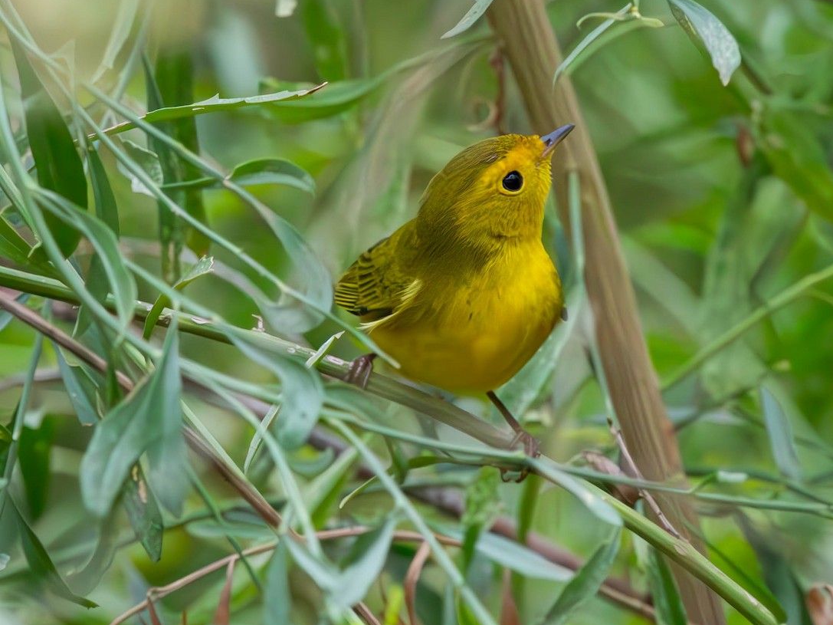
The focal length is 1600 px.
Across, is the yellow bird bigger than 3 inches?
No

